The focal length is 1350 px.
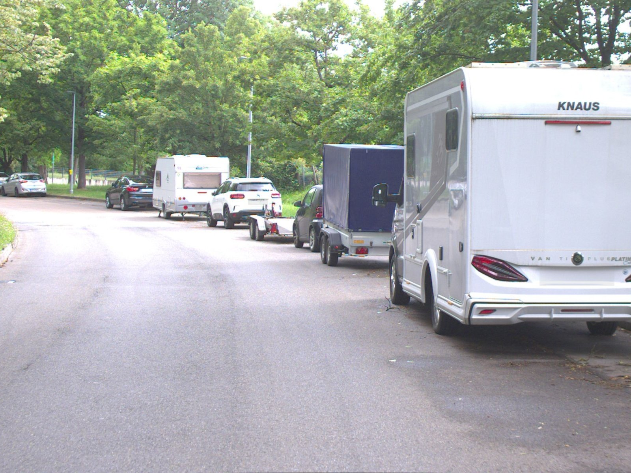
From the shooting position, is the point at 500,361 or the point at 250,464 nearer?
the point at 250,464

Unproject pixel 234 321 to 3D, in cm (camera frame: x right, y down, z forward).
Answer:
(-96, 100, 1607)

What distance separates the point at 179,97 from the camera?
61029 millimetres

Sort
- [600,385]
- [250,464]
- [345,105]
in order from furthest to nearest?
[345,105], [600,385], [250,464]

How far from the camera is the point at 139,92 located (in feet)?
217

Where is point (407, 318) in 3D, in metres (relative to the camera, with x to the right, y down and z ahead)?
(1.13, 1.00, 16.61)

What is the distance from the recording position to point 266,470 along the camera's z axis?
764cm

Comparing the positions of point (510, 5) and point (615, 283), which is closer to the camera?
point (615, 283)

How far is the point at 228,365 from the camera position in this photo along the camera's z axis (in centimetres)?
1206

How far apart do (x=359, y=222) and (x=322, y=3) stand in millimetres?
21449

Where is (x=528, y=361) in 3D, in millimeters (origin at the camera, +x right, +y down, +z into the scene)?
(2005, 1172, 12702)

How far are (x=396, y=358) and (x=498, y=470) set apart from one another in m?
5.08

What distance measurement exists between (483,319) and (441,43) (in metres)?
14.5

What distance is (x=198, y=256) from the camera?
28.8 m

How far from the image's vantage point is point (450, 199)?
1424cm

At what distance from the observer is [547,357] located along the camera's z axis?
42.7ft

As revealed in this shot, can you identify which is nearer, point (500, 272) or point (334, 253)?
point (500, 272)

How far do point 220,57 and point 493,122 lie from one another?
5061 cm

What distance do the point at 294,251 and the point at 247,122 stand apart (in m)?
30.9

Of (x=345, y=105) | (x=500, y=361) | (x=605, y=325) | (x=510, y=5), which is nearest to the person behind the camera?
(x=500, y=361)

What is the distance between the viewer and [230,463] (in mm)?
7752

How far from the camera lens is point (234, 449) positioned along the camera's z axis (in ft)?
27.3

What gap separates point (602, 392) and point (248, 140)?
50.6 metres
